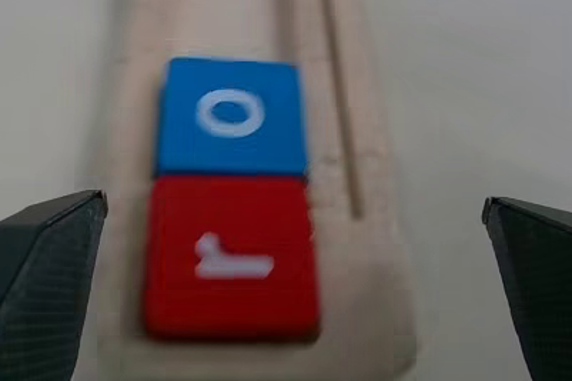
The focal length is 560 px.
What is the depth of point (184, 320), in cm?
9.6
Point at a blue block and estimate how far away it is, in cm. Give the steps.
Location: (230, 112)
Endpoints: (162, 115), (302, 118)
Size in the image = sqrt((302 - 162)^2 + (118 - 115)^2) = 140 px
True size: about 3.0 cm
Distance = focal length * true size / size in the image = 560 * 3.0 / 140 = 12.0 cm
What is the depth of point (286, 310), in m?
0.10
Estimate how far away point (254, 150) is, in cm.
11.5
